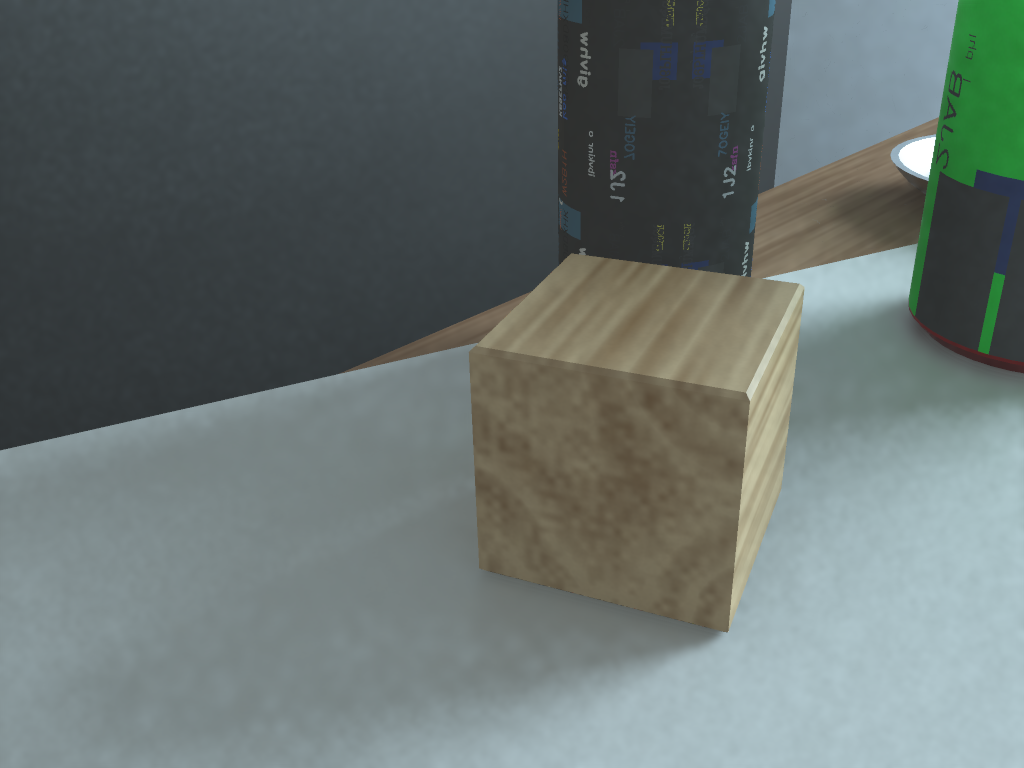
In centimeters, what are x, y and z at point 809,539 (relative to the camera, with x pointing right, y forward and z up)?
(6.0, 21.3, -3.2)

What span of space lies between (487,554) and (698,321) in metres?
0.060

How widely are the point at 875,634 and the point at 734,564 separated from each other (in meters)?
0.031

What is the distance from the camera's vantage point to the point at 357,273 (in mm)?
710

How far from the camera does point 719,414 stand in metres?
0.169

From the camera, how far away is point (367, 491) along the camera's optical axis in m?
0.232

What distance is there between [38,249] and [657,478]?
468mm

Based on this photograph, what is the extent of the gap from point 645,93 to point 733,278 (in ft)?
0.187

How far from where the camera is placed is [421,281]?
755 mm

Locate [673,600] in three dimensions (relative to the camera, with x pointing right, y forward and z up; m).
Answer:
(0.029, 0.189, -0.039)

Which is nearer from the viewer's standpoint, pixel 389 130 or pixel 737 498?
pixel 737 498

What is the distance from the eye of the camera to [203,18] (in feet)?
1.882

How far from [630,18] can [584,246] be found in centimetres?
5.7

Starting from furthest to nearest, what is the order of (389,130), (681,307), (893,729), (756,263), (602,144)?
(389,130)
(756,263)
(602,144)
(681,307)
(893,729)

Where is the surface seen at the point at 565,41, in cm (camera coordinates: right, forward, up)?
(1.3, 24.9, 8.1)

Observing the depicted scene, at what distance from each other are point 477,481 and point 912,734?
0.085 metres

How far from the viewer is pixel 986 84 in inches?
9.89

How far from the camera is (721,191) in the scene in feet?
0.827

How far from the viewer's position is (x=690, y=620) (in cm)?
19.0

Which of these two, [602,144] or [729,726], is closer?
[729,726]

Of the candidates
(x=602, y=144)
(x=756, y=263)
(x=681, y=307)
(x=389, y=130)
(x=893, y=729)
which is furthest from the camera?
(x=389, y=130)

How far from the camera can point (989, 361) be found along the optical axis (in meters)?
0.274
